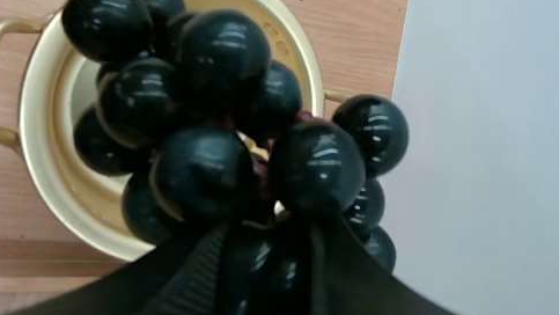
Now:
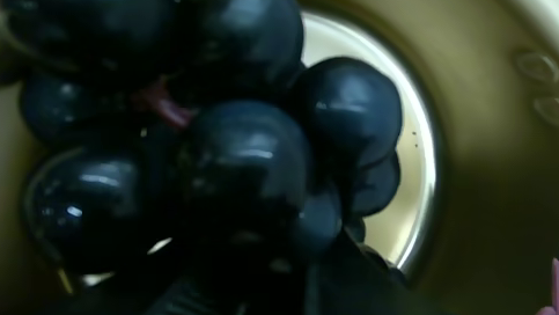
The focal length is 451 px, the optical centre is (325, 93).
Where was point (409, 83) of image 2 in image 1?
hidden
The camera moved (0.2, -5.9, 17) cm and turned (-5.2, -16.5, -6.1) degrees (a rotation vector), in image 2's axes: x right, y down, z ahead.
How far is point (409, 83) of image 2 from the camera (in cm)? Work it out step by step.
Same point in image 1: hidden, so can't triangulate
Estimated depth: about 15.7 cm
